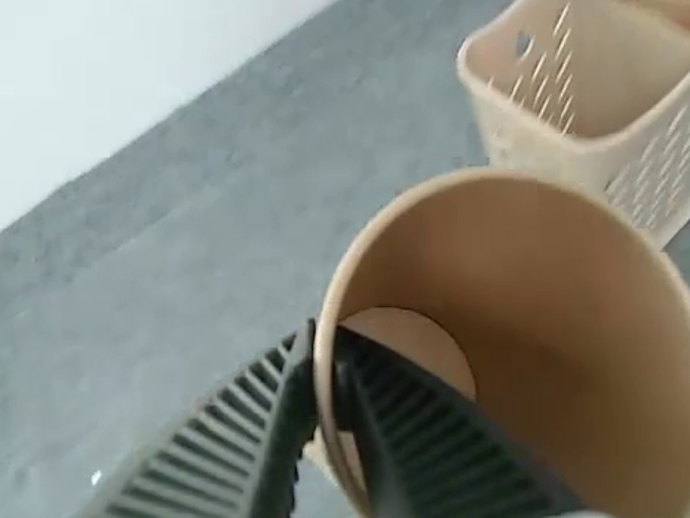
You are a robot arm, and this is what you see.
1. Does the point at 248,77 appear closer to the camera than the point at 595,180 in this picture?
no
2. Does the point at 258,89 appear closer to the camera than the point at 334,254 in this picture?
no
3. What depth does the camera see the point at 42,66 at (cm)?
45.4 cm
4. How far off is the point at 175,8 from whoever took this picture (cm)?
46.8 cm
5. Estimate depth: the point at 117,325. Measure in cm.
45.5 cm
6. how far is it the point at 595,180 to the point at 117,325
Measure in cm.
33.3 cm
